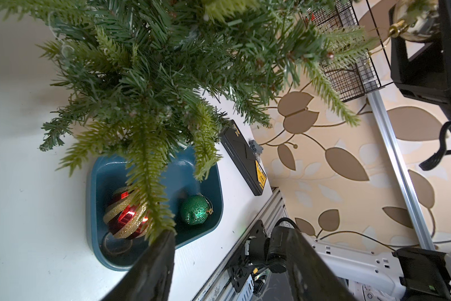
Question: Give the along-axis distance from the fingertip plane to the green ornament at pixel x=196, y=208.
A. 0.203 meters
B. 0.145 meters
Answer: A

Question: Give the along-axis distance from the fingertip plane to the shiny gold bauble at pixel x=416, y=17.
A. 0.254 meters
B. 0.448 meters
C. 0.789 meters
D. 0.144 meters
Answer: D

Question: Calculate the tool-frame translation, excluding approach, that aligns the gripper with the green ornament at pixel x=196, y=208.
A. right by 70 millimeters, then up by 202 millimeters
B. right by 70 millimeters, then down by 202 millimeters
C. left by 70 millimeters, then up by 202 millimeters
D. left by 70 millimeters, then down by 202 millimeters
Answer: D

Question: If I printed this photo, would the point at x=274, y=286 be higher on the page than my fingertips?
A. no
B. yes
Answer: A

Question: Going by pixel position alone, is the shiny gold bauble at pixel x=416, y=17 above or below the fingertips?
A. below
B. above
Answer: B

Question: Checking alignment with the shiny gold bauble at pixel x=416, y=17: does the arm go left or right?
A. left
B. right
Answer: B

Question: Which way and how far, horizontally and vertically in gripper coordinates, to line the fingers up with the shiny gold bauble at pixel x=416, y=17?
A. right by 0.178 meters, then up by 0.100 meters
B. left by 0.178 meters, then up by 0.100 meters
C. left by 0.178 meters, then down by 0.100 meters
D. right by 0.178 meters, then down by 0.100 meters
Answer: A

